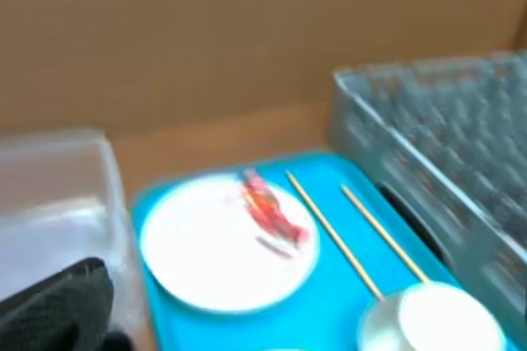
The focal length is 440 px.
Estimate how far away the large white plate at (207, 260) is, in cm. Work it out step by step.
Physical size ≈ 18.7 cm
Opposite edges: (144, 226), (313, 264)
Size in the image = √((313 − 144)² + (264 − 226)²) = 173 px
Depth = focal length × physical size ÷ size in the image = 440 × 18.7 ÷ 173 = 47.6 cm
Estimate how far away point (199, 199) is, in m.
0.525
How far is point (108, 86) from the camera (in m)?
0.612
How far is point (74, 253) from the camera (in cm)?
45.7
